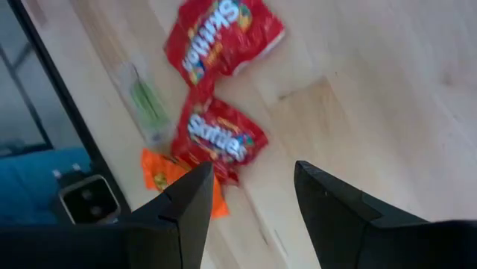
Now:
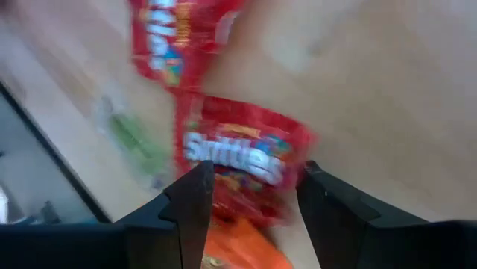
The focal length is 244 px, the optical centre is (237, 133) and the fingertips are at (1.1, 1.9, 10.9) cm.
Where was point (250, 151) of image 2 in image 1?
[231, 139]
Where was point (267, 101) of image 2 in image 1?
[248, 114]
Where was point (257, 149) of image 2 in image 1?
[235, 139]
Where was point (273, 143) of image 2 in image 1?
[245, 139]
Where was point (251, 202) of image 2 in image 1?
[222, 168]
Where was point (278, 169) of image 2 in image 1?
[243, 154]
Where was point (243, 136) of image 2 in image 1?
[229, 129]
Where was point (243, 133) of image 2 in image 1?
[230, 127]
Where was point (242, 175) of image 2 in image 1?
[221, 151]
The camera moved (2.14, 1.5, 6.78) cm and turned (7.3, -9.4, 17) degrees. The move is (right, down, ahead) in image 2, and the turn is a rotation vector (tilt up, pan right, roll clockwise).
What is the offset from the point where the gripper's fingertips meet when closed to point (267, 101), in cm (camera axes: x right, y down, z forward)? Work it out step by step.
Same point in image 1: (248, 114)
Lens distortion: small
Without the rotation = (248, 114) rotated by (-7.3, 9.4, -17) degrees = (287, 136)
Parallax in y = 136 - 101 = 35 px
Pixels from centre = 136 - 133 = 3 px
Depth = (focal length × move down - pixels from centre × move ahead) / parallax = (244 × 1.5 - 3 × 6.78) / 35 = (366 - 20.34) / 35 = 345.66 / 35 = 9.9 cm
Right of the camera = (x - centre x) × depth / focal length = (267 - 237) × 9.9 / 244 = 1.2 cm
Down from the camera = (y - centre y) × depth / focal length = (101 - 133) × 9.9 / 244 = -1.3 cm
Offset = (right, down, depth) - fingertips = (1.2, -1.3, 9.9) - (1.1, 1.9, 10.9) = (0.1, -3.2, -1.0) cm
If I closed now, would that point be between the fingertips? no
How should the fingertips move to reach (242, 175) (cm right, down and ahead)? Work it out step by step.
Same point in image 1: (221, 151)
Lens distortion: small
Without the rotation = (221, 151) rotated by (-7.3, 9.4, -17) degrees = (271, 181)
Parallax in x = 271 - 242 = 29 px
Pixels from centre = 271 - 237 = 34 px
Depth = (focal length × move right - pixels from centre × move ahead) / parallax = (244 × 2.14 - 34 × 6.78) / 29 = (522.16 - 230.52) / 29 = 291.64 / 29 = 10.1 cm
Right of the camera = (x - centre x) × depth / focal length = (242 - 237) × 10.1 / 244 = 0.2 cm
Down from the camera = (y - centre y) × depth / focal length = (175 - 133) × 10.1 / 244 = 1.7 cm
Offset = (right, down, depth) - fingertips = (0.2, 1.7, 10.1) - (1.1, 1.9, 10.9) = (-0.9, -0.2, -0.8) cm
If I closed now, would that point be between the fingertips? yes
